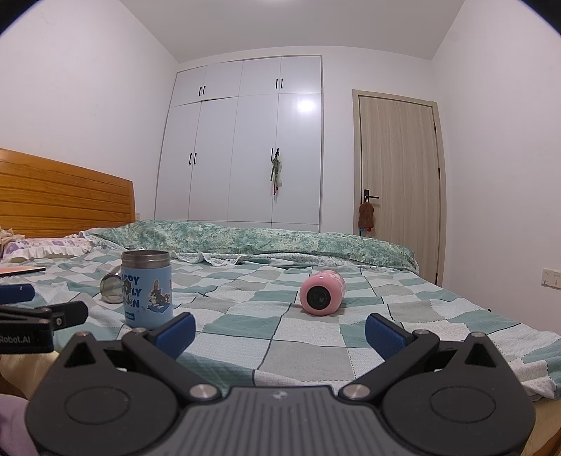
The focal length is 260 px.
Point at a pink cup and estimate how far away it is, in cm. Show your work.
Position in the image: (322, 292)
Endpoints: (299, 293), (344, 293)
Apparent size = 344 − 299 = 45 px
Physical size ≈ 8.5 cm
Distance = focal length × physical size ÷ apparent size = 260 × 8.5 ÷ 45 = 49.1 cm
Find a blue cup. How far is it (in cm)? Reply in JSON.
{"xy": [144, 269], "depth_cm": 33.4}
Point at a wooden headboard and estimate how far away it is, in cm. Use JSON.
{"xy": [63, 209], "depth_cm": 126.4}
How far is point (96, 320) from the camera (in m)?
0.321
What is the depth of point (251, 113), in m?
2.381
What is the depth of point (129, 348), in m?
0.075
